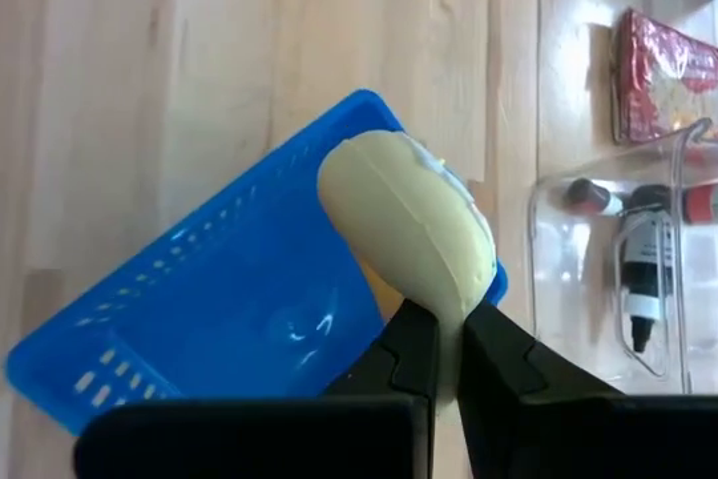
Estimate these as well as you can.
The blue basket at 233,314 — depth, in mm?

The camera is 203 mm from the blue basket at 233,314.

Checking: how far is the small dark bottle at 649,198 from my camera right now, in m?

Close to 0.315 m.

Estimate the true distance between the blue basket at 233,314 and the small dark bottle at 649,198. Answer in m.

I'd say 0.289 m.

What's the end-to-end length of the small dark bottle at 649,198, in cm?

Roughly 11.6 cm.

